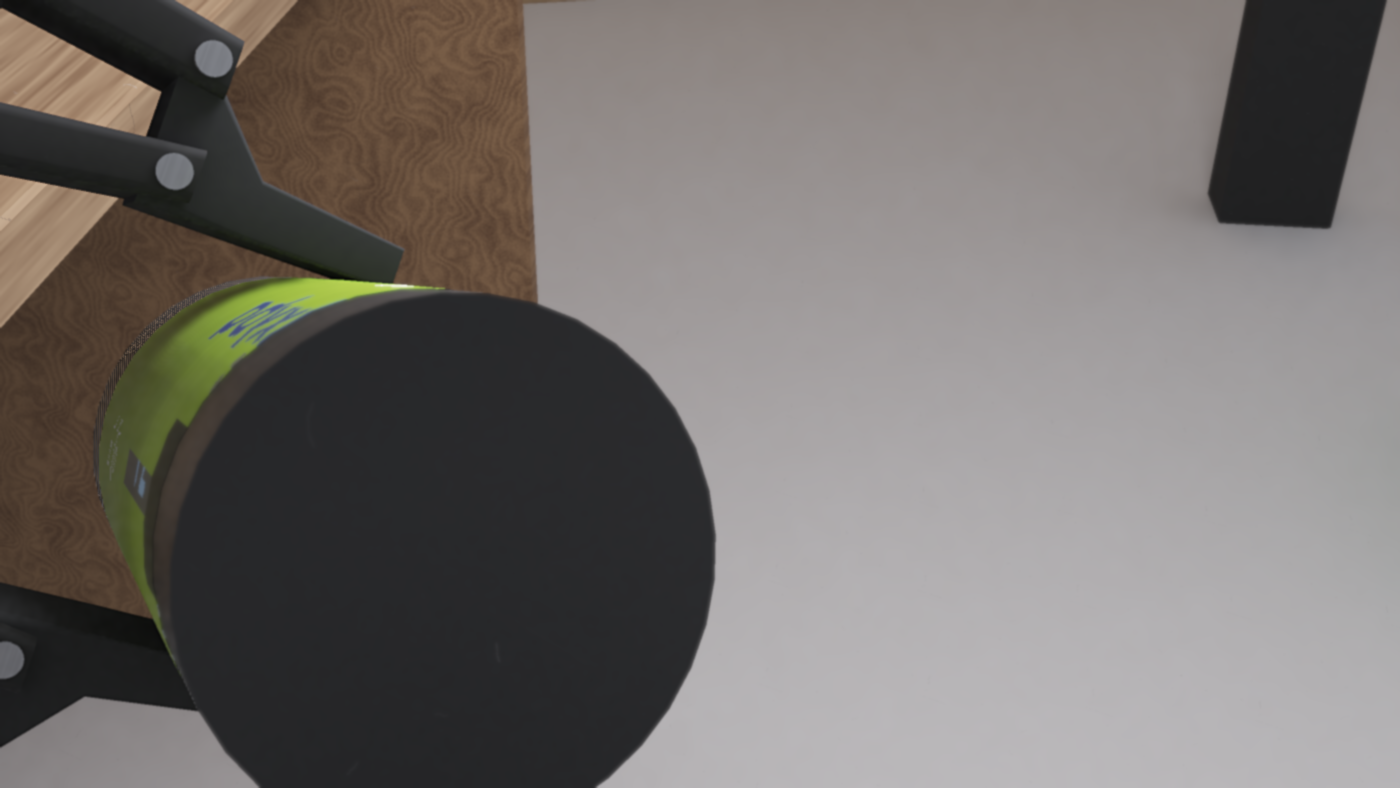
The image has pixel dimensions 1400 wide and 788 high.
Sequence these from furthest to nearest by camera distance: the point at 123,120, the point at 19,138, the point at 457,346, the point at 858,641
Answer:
1. the point at 858,641
2. the point at 123,120
3. the point at 19,138
4. the point at 457,346

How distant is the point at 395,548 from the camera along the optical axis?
15.3 centimetres

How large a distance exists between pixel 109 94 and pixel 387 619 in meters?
0.466

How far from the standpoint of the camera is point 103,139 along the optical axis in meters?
0.199

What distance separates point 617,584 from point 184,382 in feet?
0.177

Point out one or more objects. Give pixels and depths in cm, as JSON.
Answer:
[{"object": "bottle", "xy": [407, 532], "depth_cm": 15.3}]

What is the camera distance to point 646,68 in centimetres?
295.7

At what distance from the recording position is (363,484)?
0.496ft

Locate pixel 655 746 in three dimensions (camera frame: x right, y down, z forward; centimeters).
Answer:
(-4.2, 33.1, 152.5)

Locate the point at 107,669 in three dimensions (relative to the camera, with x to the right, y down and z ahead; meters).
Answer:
(-0.076, 0.035, 0.207)

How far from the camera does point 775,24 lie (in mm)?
3156

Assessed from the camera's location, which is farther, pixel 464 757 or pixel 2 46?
pixel 2 46

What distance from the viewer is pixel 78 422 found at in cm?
141.0

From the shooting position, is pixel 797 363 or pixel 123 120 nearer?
pixel 123 120

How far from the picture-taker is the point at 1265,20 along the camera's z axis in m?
2.277

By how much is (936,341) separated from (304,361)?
2.037 m

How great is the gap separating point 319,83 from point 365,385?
1119 millimetres

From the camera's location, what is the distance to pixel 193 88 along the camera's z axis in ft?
0.676
